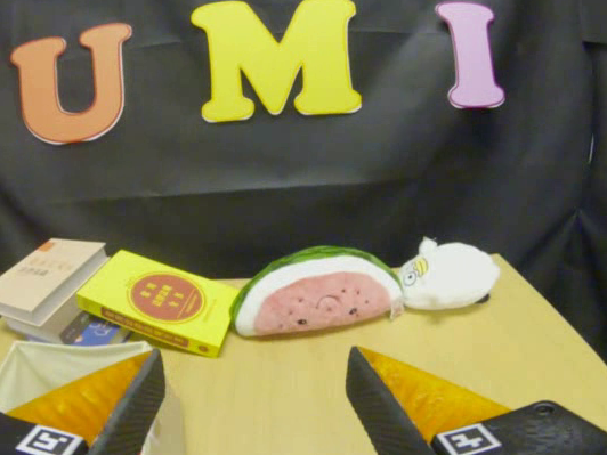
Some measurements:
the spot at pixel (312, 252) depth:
62.9 cm.
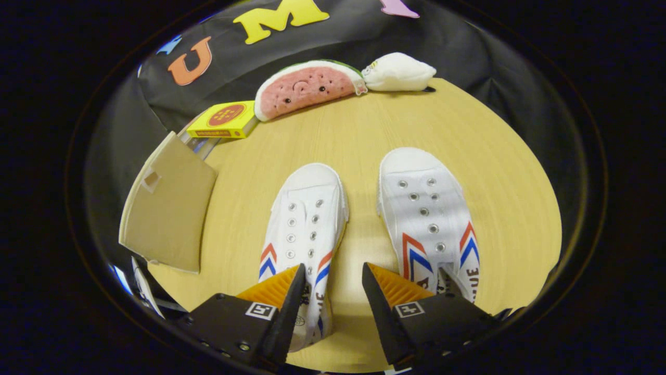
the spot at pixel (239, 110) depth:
41.6 cm.
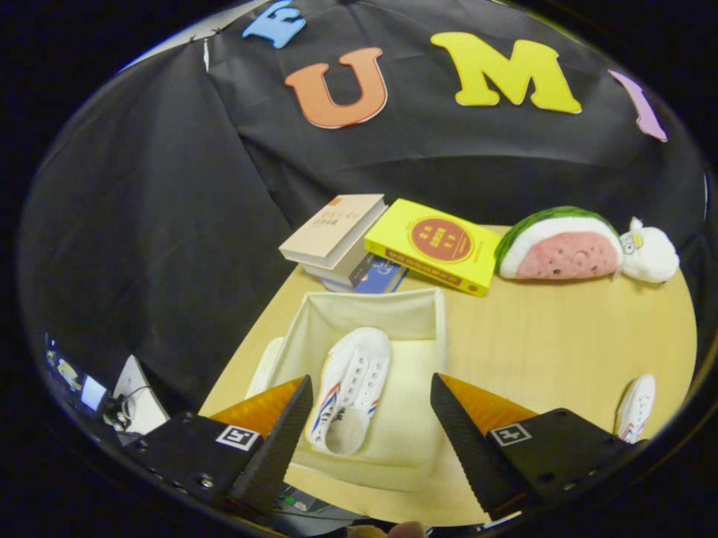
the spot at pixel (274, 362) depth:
26.1 cm.
